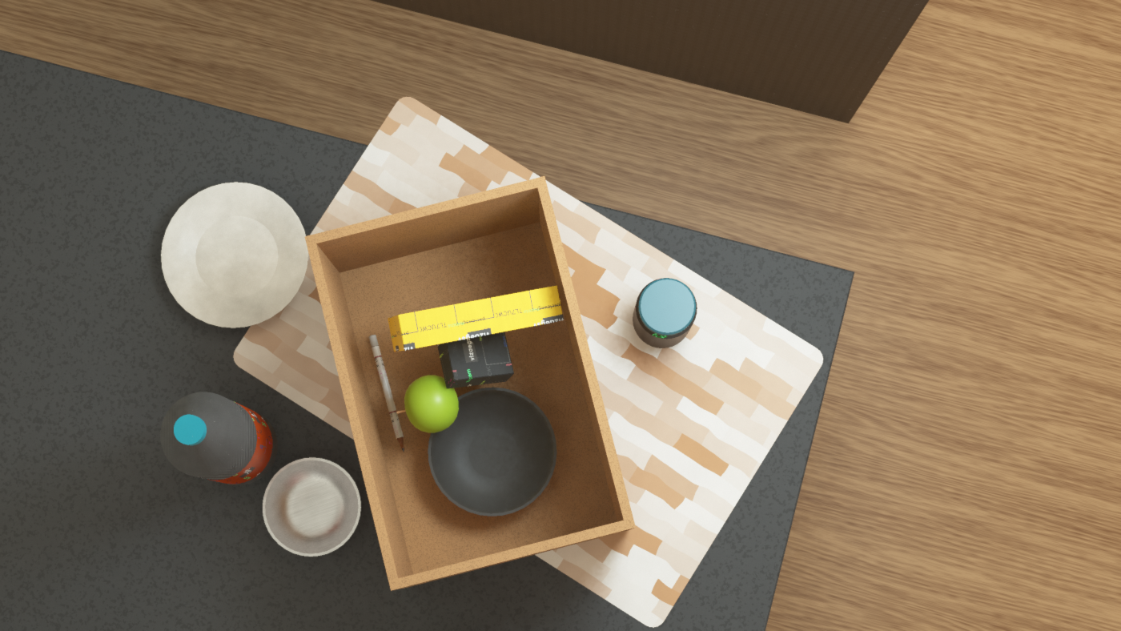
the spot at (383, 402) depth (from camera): 2.29 metres
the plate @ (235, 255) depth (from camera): 2.31 metres
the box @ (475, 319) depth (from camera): 2.11 metres
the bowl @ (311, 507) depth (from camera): 2.28 metres
